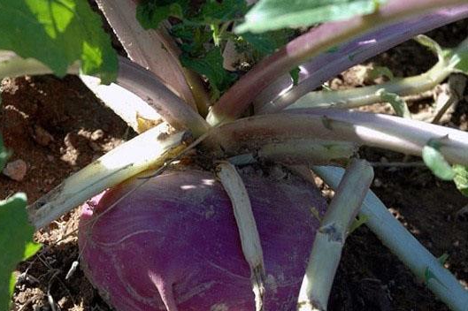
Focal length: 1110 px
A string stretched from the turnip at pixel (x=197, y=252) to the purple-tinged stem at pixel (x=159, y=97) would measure 63 millimeters.
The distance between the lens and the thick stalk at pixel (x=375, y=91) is 517 millimeters.
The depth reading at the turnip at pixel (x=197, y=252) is 443 millimeters.
